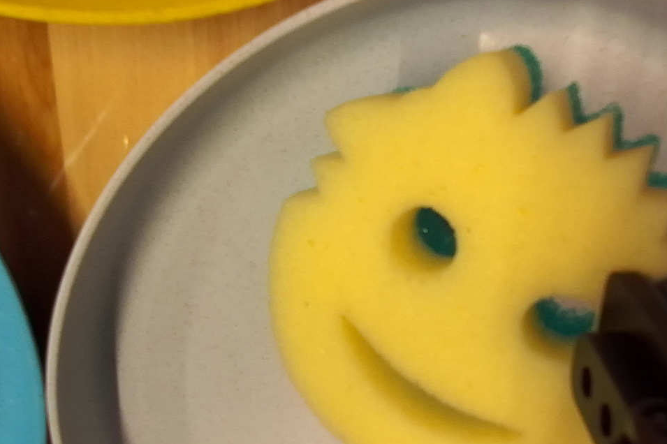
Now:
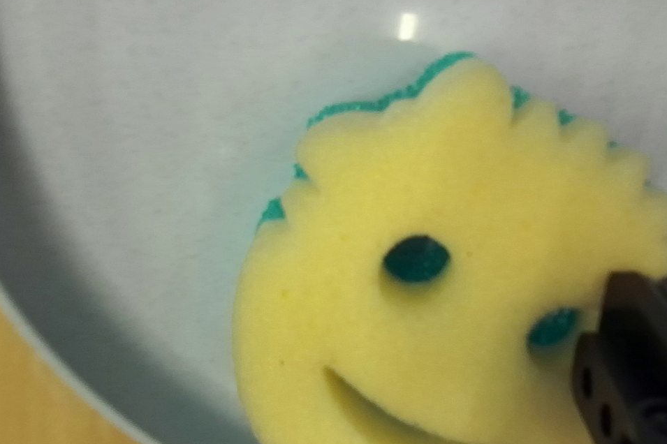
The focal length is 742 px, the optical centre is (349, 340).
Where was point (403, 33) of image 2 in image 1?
hidden
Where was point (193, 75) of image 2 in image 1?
[249, 431]
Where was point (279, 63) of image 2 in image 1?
[306, 415]
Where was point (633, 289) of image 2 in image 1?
on the gripper
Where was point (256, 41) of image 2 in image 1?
[289, 406]
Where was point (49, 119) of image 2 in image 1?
out of view
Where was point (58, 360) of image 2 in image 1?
out of view
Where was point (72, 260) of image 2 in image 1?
out of view
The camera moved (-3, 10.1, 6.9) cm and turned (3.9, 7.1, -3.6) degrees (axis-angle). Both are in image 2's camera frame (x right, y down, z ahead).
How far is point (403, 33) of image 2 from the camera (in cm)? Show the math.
In image 1: hidden, so can't triangulate
Depth ~ 17.0 cm
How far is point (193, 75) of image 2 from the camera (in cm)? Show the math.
In image 1: (249, 431)
Lens distortion: small
Without the rotation = (249, 431) rotated by (-3.9, -7.1, 3.6) degrees = (144, 476)
Shift in y = 476 - 75 = 401 px
Pixels from centre = 476 - 340 = 136 px
Depth = (focal length * move down - pixels from centre * move ahead) / shift = (742 * 10.1 - 136 * 6.9) / 401 = (7494.2 - 938.4) / 401 = 6555.8 / 401 = 16.3 cm
